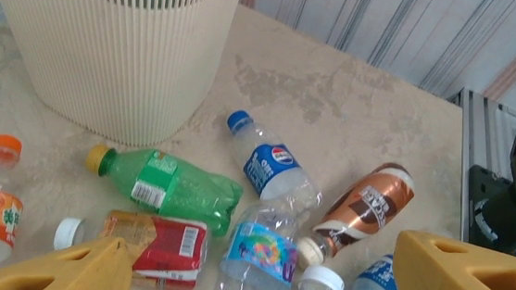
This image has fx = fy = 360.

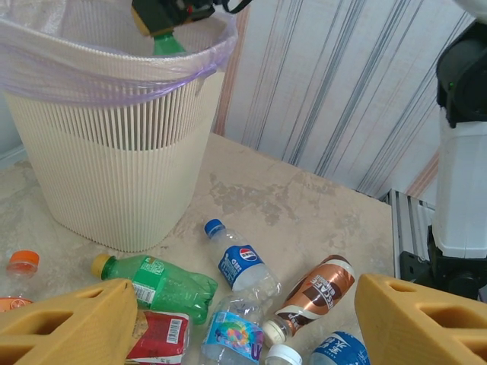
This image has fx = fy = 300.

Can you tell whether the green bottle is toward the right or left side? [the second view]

Left.

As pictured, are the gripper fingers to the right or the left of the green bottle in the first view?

Right.

